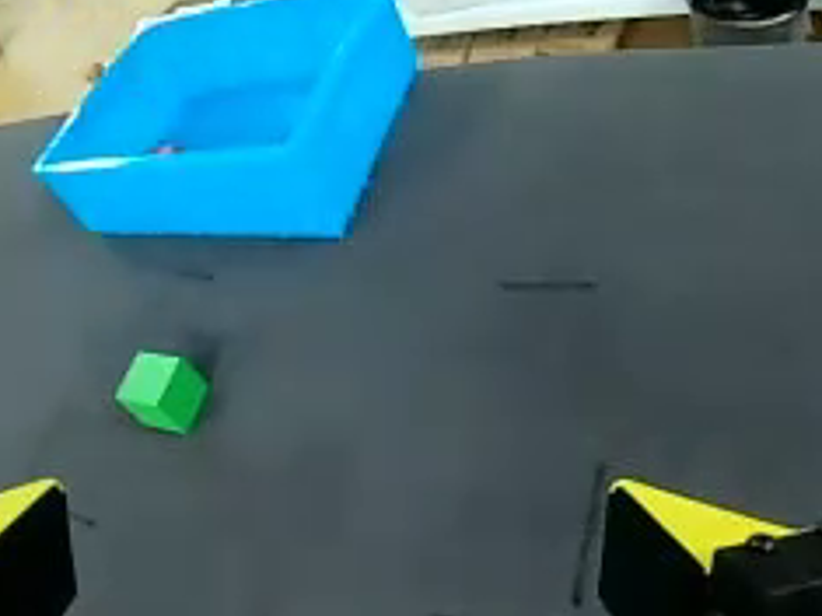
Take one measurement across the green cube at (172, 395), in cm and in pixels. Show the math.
Actual span ≈ 4.5 cm
Edge pixels: (127, 373), (205, 412)
Span in pixels = sqrt((205 - 127)^2 + (412 - 373)^2) = 87 px
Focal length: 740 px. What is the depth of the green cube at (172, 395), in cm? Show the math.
Distance from the camera = focal length * actual span / span in pixels = 740 * 4.5 / 87 = 38.3 cm
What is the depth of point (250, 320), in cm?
40.2
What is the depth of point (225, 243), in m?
0.453
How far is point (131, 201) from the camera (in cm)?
45.9
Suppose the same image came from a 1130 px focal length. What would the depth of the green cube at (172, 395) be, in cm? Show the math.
Distance from the camera = focal length * actual span / span in pixels = 1130 * 4.5 / 87 = 58.4 cm
